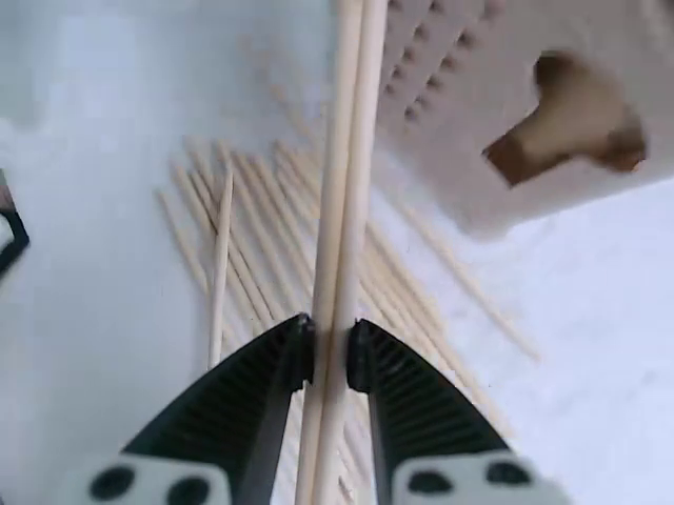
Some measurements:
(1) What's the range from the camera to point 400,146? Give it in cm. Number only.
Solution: 27.7
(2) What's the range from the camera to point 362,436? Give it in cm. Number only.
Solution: 24.9
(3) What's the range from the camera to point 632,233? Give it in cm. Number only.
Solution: 32.2
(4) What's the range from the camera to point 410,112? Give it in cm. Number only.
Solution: 24.6
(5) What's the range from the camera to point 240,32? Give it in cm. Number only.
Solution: 27.2
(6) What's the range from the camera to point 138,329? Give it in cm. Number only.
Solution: 23.3
